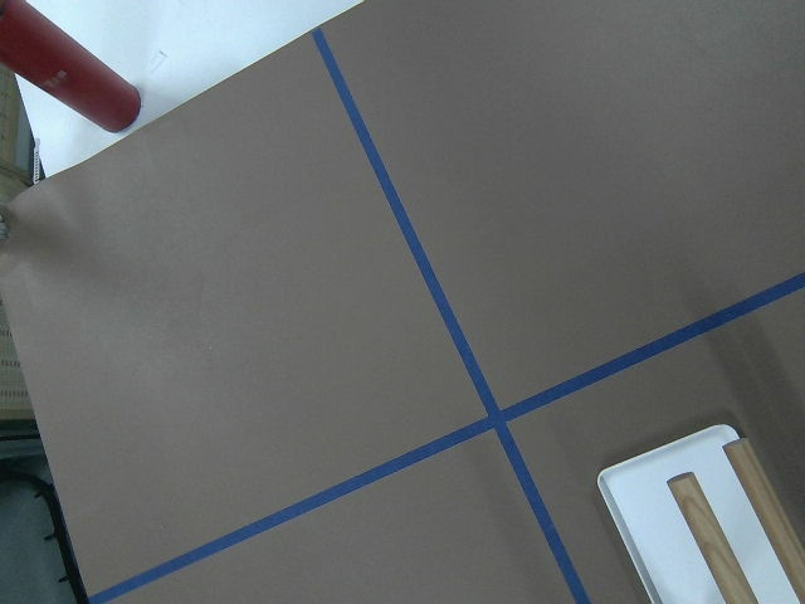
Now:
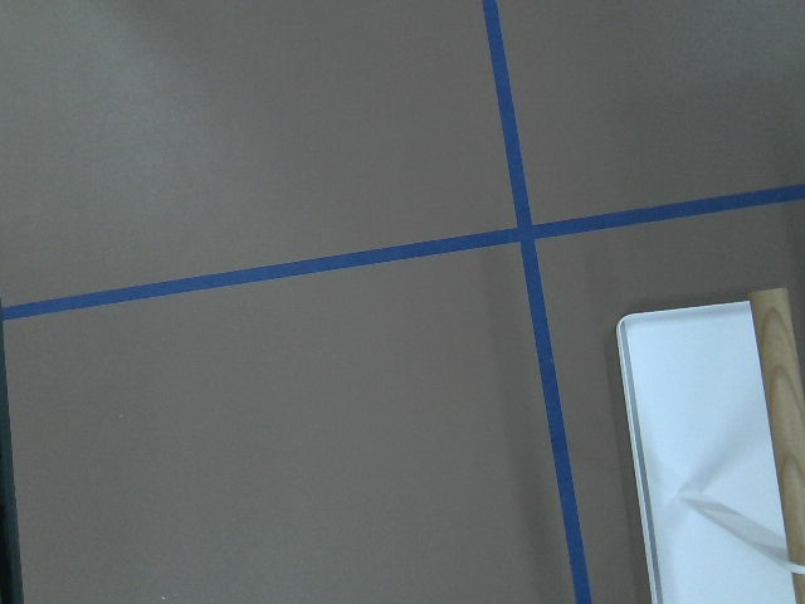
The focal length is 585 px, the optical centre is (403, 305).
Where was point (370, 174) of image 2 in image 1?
[355, 403]
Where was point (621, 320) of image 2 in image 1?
[599, 475]
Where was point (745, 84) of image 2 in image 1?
[637, 244]
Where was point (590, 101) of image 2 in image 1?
[515, 293]
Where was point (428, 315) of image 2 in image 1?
[437, 512]
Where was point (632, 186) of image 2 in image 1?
[572, 355]
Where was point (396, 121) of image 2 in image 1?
[364, 353]
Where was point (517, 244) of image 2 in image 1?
[493, 430]
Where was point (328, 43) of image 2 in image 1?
[293, 304]
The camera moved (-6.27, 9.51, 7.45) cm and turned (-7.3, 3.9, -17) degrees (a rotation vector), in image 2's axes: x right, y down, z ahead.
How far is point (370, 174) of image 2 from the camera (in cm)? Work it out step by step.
In image 1: (355, 403)
Lens distortion: small
Corrected for the turn = (355, 403) rotated by (7.3, -3.9, 17) degrees = (300, 305)
Disparity in y = 305 - 174 = 131 px
Pixels from centre = 305 - 305 = 0 px
Depth = (focal length * move down - pixels from centre * move ahead) / disparity = (585 * 9.51 - 0 * 7.45) / 131 = (5563.35 - 0) / 131 = 5563.35 / 131 = 42.5 cm
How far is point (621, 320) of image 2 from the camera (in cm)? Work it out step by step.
In image 1: (599, 475)
Lens distortion: small
Corrected for the turn = (599, 475) rotated by (7.3, -3.9, 17) degrees = (506, 437)
Disparity in y = 437 - 320 = 117 px
Pixels from centre = 437 - 305 = 132 px
Depth = (focal length * move down - pixels from centre * move ahead) / disparity = (585 * 9.51 - 132 * 7.45) / 117 = (5563.35 - 983.4) / 117 = 4579.95 / 117 = 39.1 cm
